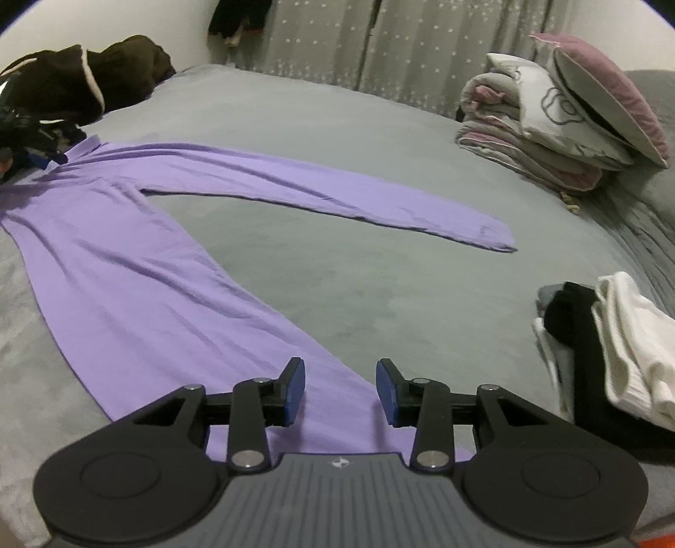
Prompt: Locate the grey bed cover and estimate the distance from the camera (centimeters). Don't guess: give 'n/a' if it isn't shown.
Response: (379, 295), 26.2 cm

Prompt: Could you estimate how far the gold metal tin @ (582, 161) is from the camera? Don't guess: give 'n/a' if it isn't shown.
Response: n/a

